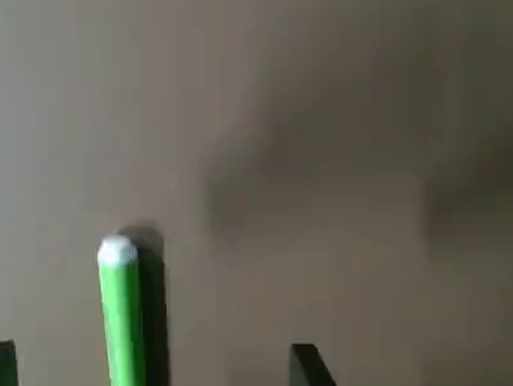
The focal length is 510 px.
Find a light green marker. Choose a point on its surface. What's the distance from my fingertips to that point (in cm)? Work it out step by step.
Where the fingertips would meet: pixel (156, 351), depth: about 15.6 cm
Light green marker: pixel (119, 350), depth: about 20.0 cm
Ahead = object depth - fingertip depth = 20.0 - 15.6 = 4.4 cm
Right of the fingertips: about -1.7 cm
Down from the fingertips: about 1.5 cm
Straight-line distance = sqrt(ahead^2 + right^2 + down^2) = sqrt(4.4^2 + (-1.7)^2 + 1.5^2) = 4.9 cm
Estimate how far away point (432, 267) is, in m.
0.19
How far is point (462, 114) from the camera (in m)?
0.17
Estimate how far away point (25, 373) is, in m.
0.22
